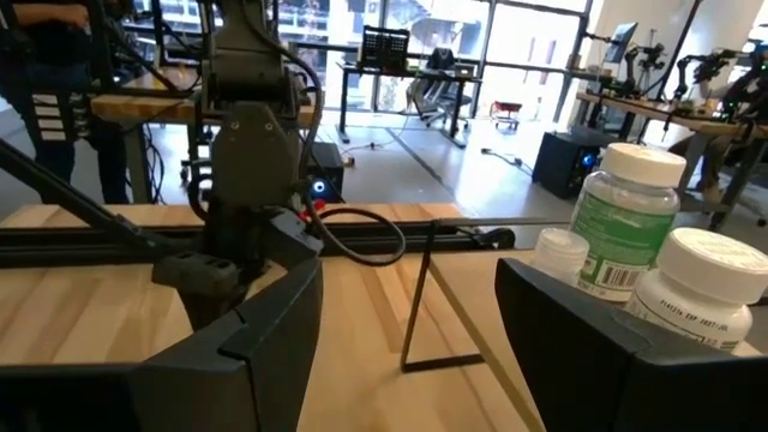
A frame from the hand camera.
The white labelled bottle at (694, 294) sits toward which compass direction, west or east, if this photo was taken with the camera level and looking north? East
Should a rope on the white labelled bottle at (694, 294) be pulled rightwards to centre it in the frame? No
